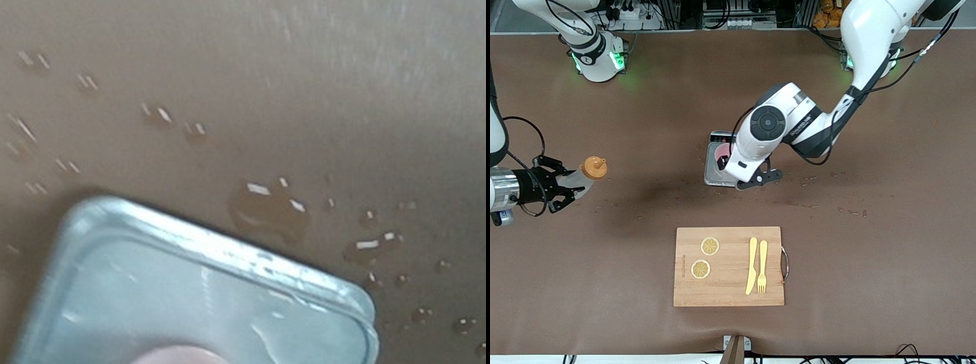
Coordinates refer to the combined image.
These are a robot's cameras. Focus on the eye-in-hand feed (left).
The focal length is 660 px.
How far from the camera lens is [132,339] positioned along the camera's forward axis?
0.855ft

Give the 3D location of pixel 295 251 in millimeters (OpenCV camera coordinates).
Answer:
(24, 32, 308)

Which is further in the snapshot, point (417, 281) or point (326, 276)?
point (417, 281)

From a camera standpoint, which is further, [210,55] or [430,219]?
[430,219]

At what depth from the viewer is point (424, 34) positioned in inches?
11.52

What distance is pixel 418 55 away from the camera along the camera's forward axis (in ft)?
0.966

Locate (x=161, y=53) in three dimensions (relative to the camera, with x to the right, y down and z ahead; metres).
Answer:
(-0.034, -0.052, 0.271)

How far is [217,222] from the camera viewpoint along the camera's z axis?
296 mm

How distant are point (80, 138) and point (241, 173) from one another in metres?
0.072

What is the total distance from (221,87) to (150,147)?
3.9 centimetres

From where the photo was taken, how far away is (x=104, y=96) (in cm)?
27.0

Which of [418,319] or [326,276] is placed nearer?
[326,276]

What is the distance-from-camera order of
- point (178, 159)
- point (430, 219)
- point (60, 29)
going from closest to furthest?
point (60, 29), point (178, 159), point (430, 219)

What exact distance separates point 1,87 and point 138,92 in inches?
2.21

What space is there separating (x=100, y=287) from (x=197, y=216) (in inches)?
2.33

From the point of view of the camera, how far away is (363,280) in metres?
0.319

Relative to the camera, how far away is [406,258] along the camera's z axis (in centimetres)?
32.2

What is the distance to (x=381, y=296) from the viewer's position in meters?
0.324

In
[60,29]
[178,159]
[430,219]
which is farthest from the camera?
[430,219]

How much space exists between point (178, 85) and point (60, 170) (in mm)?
62

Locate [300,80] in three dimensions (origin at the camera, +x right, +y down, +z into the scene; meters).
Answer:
(0.023, -0.042, 0.286)

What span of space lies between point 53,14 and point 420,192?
179 millimetres

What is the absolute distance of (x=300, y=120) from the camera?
0.291 m
